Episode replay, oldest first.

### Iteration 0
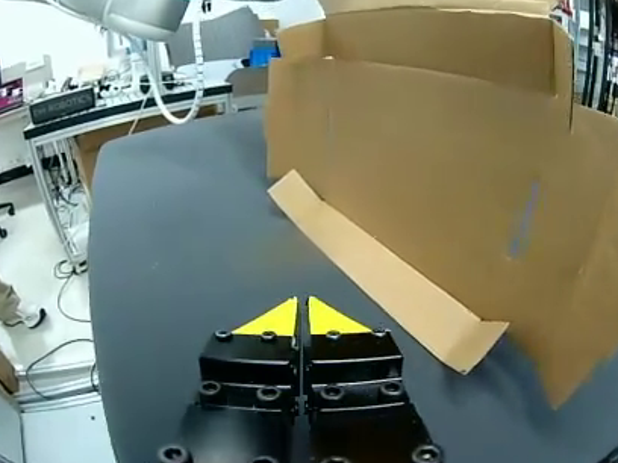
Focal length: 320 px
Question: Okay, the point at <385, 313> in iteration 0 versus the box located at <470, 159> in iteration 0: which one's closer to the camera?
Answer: the box located at <470, 159> in iteration 0


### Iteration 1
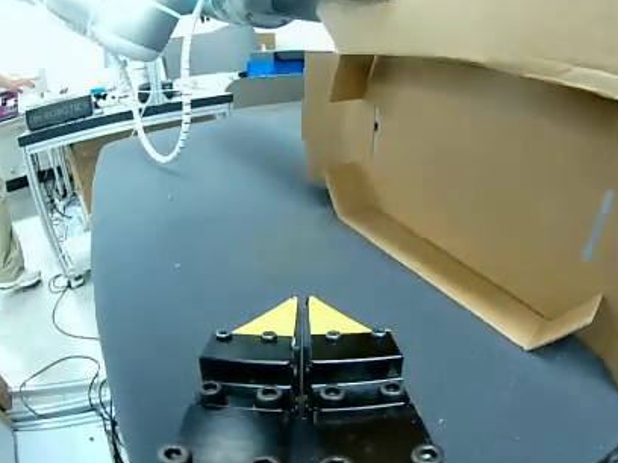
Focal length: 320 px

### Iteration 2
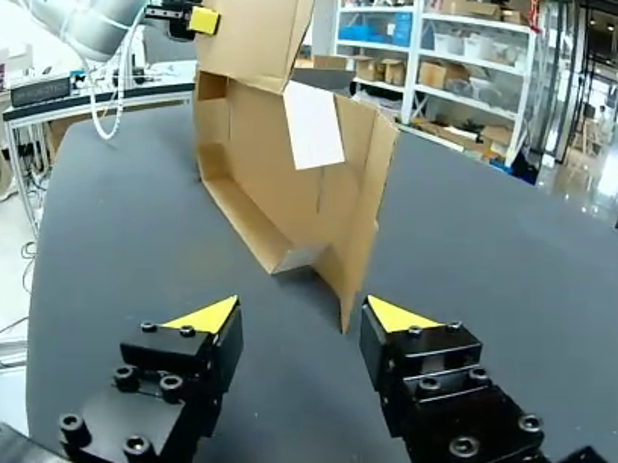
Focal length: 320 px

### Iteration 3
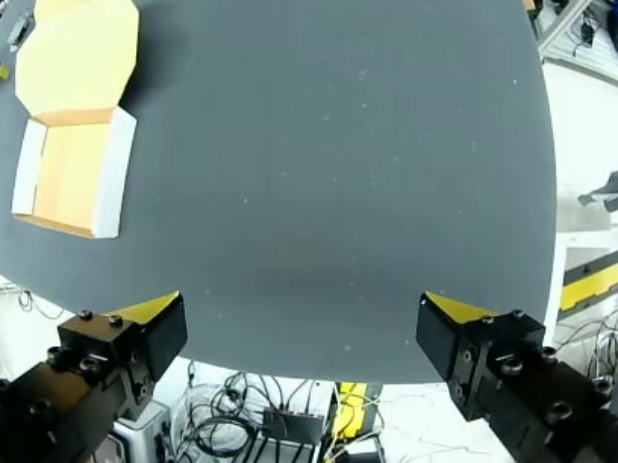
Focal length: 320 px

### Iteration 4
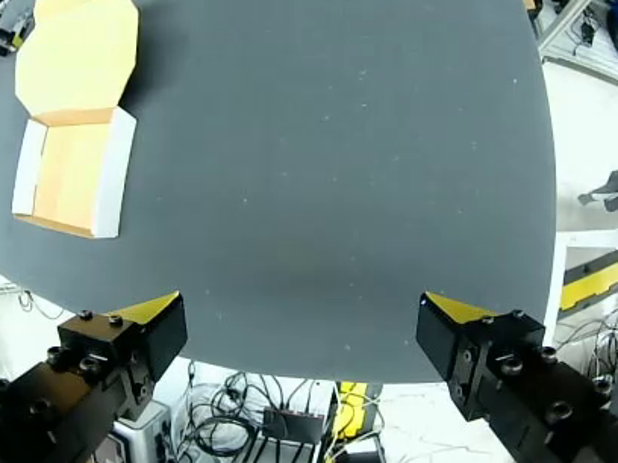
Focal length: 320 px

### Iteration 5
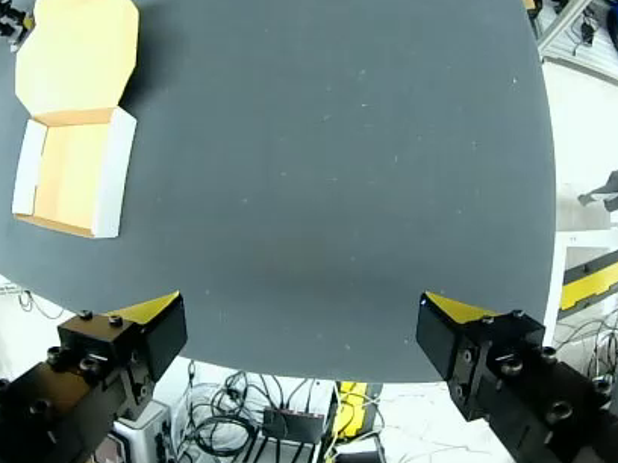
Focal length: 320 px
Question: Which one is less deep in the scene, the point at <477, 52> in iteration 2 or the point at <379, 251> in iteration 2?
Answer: the point at <379, 251> in iteration 2

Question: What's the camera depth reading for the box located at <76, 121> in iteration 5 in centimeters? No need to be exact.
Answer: about 33 centimetres

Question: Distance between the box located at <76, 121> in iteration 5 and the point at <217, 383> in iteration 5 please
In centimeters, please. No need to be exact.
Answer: about 95 centimetres

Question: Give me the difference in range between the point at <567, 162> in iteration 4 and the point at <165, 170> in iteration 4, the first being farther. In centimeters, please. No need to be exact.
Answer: about 58 centimetres

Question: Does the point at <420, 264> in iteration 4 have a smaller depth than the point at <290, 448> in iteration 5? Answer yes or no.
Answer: yes

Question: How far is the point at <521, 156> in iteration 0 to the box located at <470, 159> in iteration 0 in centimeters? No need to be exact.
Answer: about 3 centimetres

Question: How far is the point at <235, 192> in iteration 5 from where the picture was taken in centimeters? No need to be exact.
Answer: about 30 centimetres

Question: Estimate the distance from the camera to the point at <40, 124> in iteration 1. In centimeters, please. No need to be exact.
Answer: about 88 centimetres

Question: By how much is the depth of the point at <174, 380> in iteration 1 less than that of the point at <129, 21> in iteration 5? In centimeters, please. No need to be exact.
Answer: 11 centimetres

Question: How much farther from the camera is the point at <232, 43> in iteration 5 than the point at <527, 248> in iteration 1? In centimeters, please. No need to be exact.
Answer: 15 centimetres

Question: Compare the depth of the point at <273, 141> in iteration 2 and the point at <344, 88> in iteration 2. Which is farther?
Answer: the point at <344, 88> in iteration 2

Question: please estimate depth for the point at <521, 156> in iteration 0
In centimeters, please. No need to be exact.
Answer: about 13 centimetres

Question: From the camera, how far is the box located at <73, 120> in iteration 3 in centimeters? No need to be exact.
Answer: about 32 centimetres

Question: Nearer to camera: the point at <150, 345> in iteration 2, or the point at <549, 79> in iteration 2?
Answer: the point at <150, 345> in iteration 2

